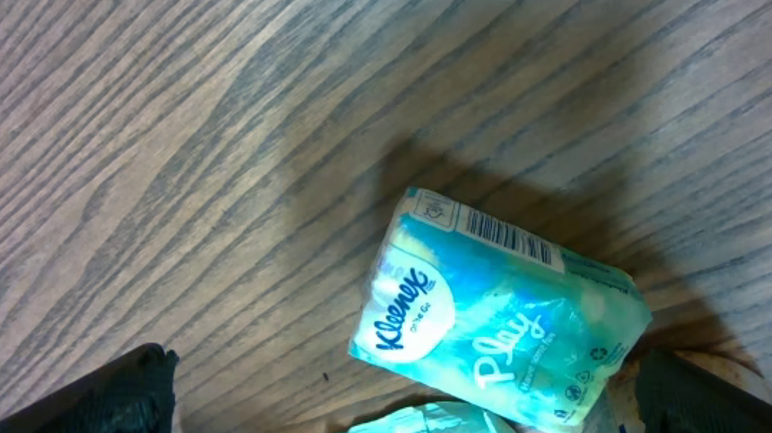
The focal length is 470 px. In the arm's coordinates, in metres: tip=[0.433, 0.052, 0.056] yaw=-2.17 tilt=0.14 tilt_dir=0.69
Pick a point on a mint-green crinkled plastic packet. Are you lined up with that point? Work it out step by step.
Mint-green crinkled plastic packet: pixel (501, 319)
Where the gripper would land: (433, 280)
Gap right in the picture: about 0.019 m
Gap up in the picture: about -0.010 m
Picture right, in the arm's axes = (cos(yaw), sin(yaw)) = (cos(-2.17), sin(-2.17)) = (-0.564, -0.826)
Picture up, in the arm's axes = (-sin(yaw), cos(yaw)) = (0.826, -0.564)
Move = gap right * picture right + gap up * picture up = 0.019 * (-0.564, -0.826) + (-0.010) * (0.826, -0.564) = (-0.019, -0.010) m
Target = tip + move = (0.433, 0.052) + (-0.019, -0.010) = (0.414, 0.042) m
Length of the move = sqrt((-0.019)^2 + (-0.010)^2) = 0.021 m
Lined up (within 0.02 m)? 0.021 >= 0.02, so no
